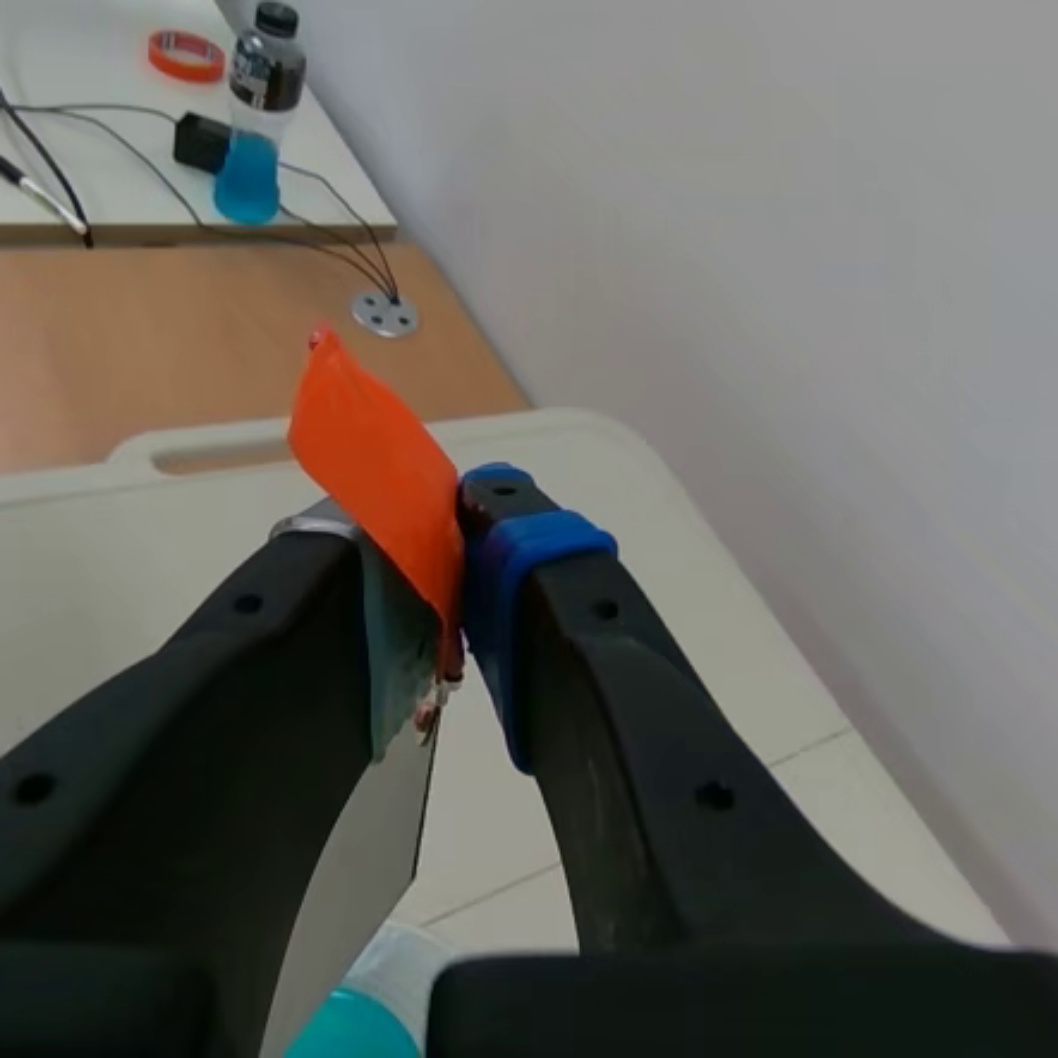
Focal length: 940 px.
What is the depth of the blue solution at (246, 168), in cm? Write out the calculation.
Actual span ≈ 9.2 cm
Edge pixels: (246, 132), (246, 223)
Span in pixels = 223 − 132 = 91 px
Depth = focal length × actual span / span in pixels = 940 × 9.2 / 91 = 95.0 cm
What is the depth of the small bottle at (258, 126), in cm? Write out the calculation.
Actual span ≈ 22.2 cm
Edge pixels: (241, 221), (280, 4)
Span in pixels = √((280 − 241)² + (221 − 4)²) = 220 px
Depth = focal length × actual span / span in pixels = 940 × 22.2 / 220 = 94.9 cm
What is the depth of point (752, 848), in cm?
6.2
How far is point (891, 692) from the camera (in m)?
0.691
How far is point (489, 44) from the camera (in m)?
0.941
